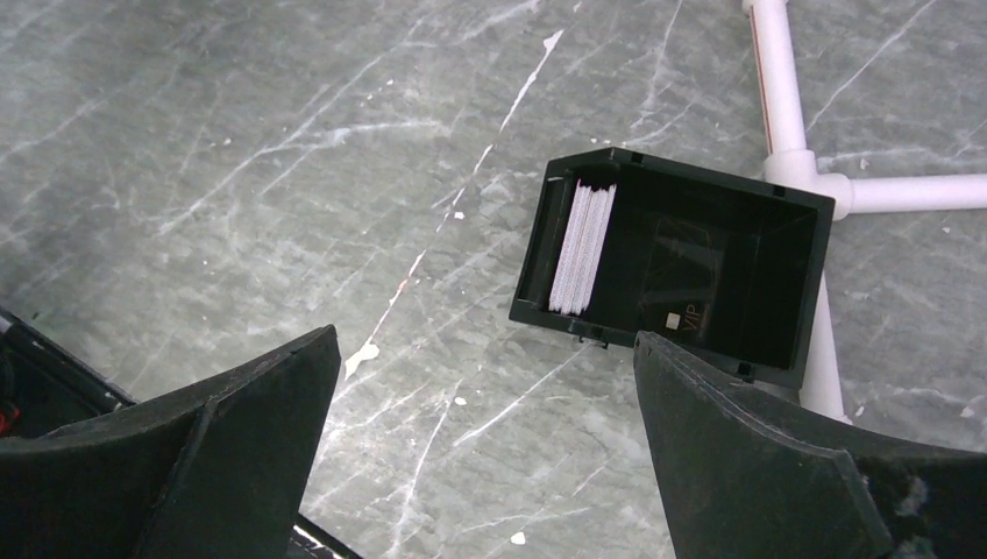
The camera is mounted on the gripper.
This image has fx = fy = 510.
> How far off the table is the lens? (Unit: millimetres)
385
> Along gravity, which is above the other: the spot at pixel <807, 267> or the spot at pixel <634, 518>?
spot at pixel <807, 267>
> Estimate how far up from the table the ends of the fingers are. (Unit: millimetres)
235
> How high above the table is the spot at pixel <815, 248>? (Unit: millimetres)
78
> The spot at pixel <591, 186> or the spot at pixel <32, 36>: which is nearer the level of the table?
spot at pixel <32, 36>
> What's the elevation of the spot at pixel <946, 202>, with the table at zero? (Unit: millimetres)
20
